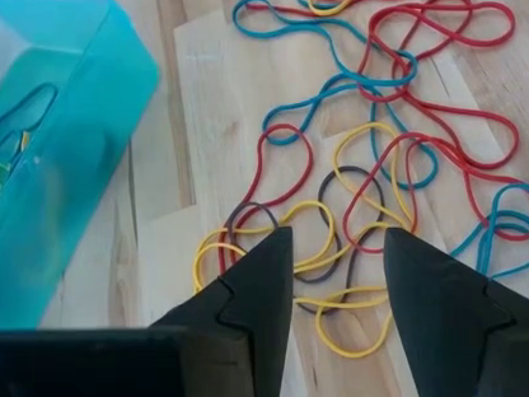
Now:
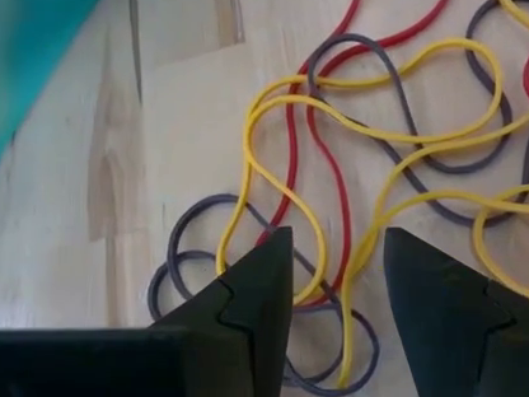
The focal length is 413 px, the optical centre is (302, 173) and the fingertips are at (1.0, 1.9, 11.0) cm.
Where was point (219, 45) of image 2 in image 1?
[181, 206]
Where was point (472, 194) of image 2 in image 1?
[313, 299]
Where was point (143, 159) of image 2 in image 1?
[139, 283]
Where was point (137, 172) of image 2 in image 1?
[136, 292]
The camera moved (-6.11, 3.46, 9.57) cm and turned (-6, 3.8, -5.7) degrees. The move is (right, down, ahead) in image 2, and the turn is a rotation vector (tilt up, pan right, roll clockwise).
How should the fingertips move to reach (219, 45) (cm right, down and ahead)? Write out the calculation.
Match in image 1: (181, 206)
Lens distortion: small
Corrected for the turn = (181, 206) rotated by (6, -3.8, 5.7) degrees = (150, 149)
Disparity in y = 149 - 45 = 104 px
Pixels from centre = 149 - 173 = -24 px
Depth = (focal length * move down - pixels from centre * move ahead) / disparity = (413 * 3.46 - (-24) * 9.57) / 104 = (1428.98 - (-229.68)) / 104 = 1658.66 / 104 = 15.9 cm
Right of the camera = (x - centre x) * depth / focal length = (219 - 302) * 15.9 / 413 = -3.2 cm
Down from the camera = (y - centre y) * depth / focal length = (45 - 173) * 15.9 / 413 = -4.9 cm
Offset = (right, down, depth) - fingertips = (-3.2, -4.9, 15.9) - (1.0, 1.9, 11.0) = (-4.2, -6.8, 4.9) cm
Is that point where the fingertips would close? no
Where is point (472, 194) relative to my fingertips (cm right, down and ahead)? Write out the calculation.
Match in image 1: (313, 299)
Lens distortion: small
Corrected for the turn = (313, 299) rotated by (6, -3.8, 5.7) degrees = (276, 252)
Disparity in x = 276 - 472 = -196 px
Pixels from centre = 276 - 302 = -26 px
Depth = (focal length * move right - pixels from centre * move ahead) / disparity = (413 * (-6.11) - (-26) * 9.57) / (-196) = (-2523.43 - (-248.82)) / (-196) = -2274.61 / (-196) = 11.6 cm
Right of the camera = (x - centre x) * depth / focal length = (472 - 302) * 11.6 / 413 = 4.8 cm
Down from the camera = (y - centre y) * depth / focal length = (194 - 173) * 11.6 / 413 = 0.6 cm
Offset = (right, down, depth) - fingertips = (4.8, 0.6, 11.6) - (1.0, 1.9, 11.0) = (3.8, -1.3, 0.6) cm
Is that point where the fingertips would close? maybe
